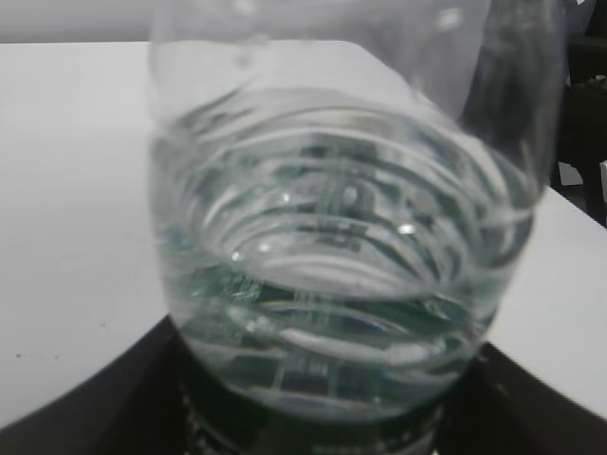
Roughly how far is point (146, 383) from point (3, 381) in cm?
9.8

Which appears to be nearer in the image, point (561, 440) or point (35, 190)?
point (561, 440)

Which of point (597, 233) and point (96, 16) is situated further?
point (96, 16)

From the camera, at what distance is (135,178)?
0.840 feet

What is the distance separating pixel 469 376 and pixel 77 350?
131 millimetres

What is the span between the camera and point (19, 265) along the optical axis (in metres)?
0.19

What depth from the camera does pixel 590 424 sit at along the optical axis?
6.9cm

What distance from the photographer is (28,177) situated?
9.79 inches

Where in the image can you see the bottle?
(341,238)

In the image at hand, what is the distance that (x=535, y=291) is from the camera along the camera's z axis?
203 mm

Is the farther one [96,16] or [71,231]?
[96,16]

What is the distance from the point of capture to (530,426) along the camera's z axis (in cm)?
6.8

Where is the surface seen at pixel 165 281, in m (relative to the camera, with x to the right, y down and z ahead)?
(-0.056, 0.028, 0.190)

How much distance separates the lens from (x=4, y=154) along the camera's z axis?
268mm

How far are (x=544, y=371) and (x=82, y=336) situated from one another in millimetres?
164

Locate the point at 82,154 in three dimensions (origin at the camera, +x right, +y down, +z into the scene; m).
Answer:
(-0.129, -0.034, 0.273)

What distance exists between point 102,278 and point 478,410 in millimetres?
154

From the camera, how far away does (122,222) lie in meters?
0.22
